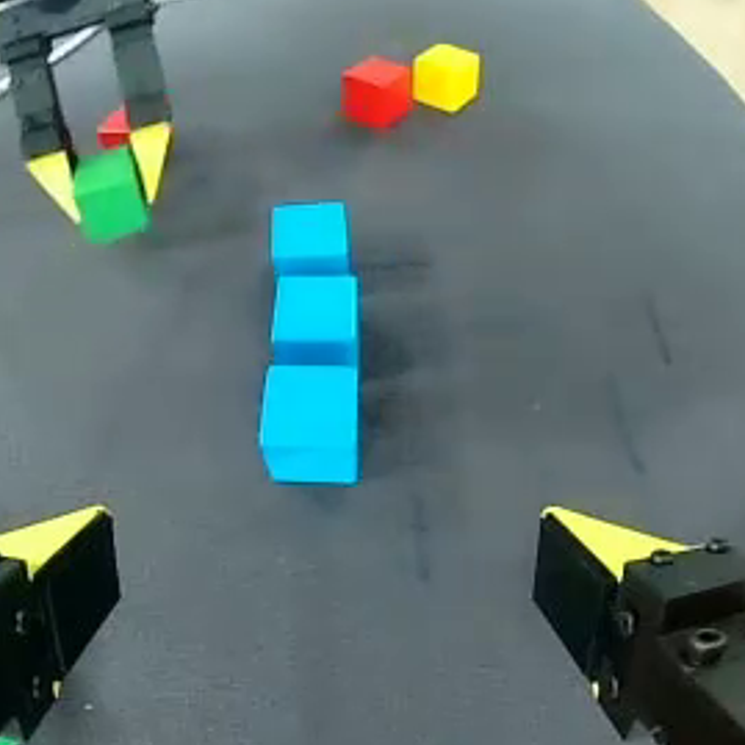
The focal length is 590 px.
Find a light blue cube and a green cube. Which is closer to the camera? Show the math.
Light blue cube: at (314, 306), depth ≈ 21.0 cm
Green cube: at (112, 195), depth ≈ 24.4 cm
Depths: 21.0 < 24.4
Answer: light blue cube
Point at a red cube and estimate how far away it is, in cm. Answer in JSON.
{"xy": [375, 90], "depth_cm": 31.8}
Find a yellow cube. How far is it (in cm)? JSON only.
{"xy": [450, 70], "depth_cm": 32.6}
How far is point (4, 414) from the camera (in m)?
0.215
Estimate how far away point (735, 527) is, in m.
0.172
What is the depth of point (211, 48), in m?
0.420
